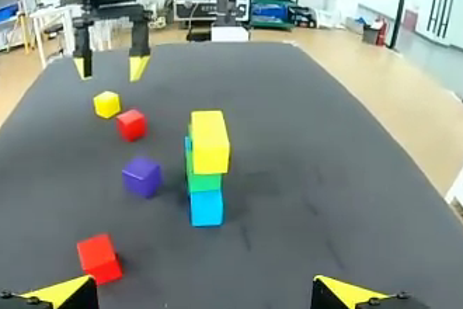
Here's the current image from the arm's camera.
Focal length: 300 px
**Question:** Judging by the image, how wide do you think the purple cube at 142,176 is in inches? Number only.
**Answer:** 1.6

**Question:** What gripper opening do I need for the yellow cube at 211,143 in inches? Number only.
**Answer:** 1.2

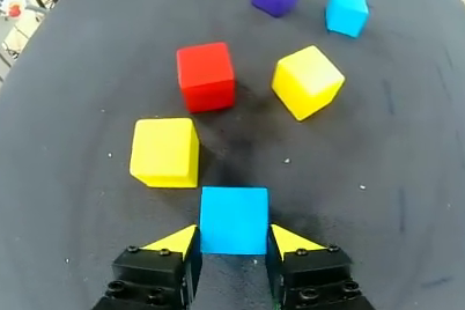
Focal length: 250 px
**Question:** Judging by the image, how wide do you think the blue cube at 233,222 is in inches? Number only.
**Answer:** 1.1

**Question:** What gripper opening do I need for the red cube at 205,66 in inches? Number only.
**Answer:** 1.2

